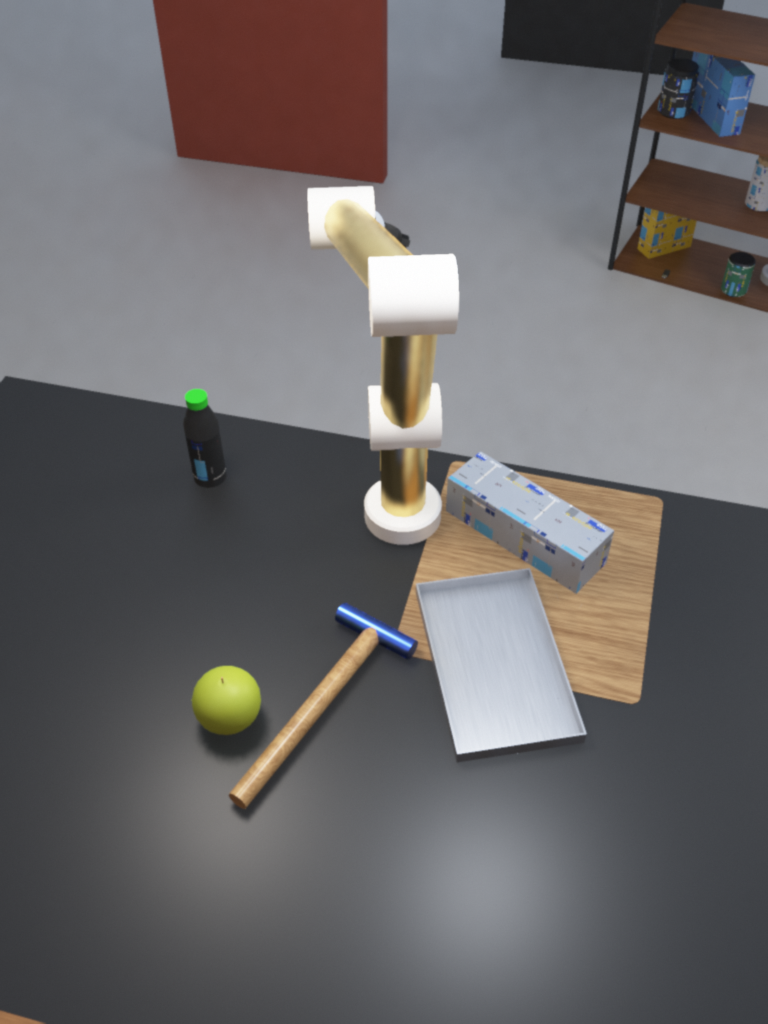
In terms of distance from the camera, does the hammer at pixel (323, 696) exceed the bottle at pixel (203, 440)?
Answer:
No
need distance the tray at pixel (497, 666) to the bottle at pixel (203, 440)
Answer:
52 cm
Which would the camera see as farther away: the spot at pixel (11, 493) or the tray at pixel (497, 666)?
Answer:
The spot at pixel (11, 493)
